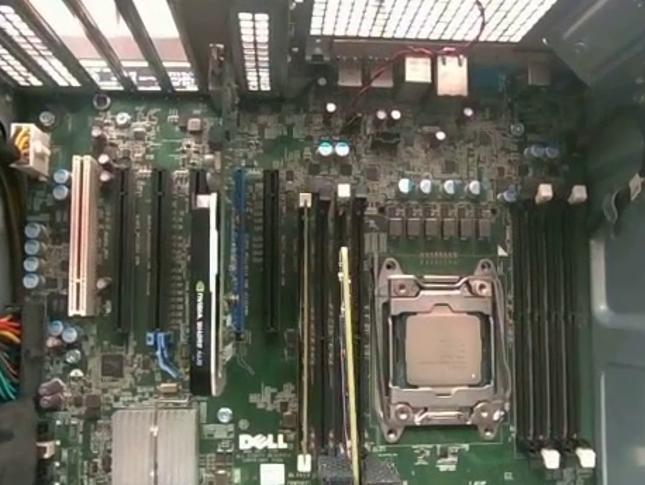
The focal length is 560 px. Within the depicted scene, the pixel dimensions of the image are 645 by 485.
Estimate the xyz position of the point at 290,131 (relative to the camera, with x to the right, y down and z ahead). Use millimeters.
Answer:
(-18, -63, 325)

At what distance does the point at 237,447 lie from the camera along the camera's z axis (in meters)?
0.303

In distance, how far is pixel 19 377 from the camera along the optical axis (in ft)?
0.905

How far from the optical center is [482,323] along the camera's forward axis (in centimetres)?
31.7

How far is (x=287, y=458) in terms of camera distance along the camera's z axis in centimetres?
30.4

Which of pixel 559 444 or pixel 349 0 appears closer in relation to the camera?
pixel 349 0

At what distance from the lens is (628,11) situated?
0.782 ft

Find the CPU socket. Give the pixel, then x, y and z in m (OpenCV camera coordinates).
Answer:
[444, 350], at (0.068, 0.060, 0.310)

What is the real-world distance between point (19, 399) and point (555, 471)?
0.954ft

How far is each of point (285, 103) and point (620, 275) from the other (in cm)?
21.2

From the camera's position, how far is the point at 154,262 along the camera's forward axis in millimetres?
306

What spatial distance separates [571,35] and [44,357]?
317mm

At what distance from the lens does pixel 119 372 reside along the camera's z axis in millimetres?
300

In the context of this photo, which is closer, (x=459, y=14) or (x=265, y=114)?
(x=459, y=14)

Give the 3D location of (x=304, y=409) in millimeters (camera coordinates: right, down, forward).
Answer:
(-10, 92, 302)

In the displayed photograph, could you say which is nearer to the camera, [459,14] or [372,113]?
[459,14]

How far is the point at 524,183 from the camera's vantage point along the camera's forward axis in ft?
1.073

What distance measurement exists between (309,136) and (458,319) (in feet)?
0.441
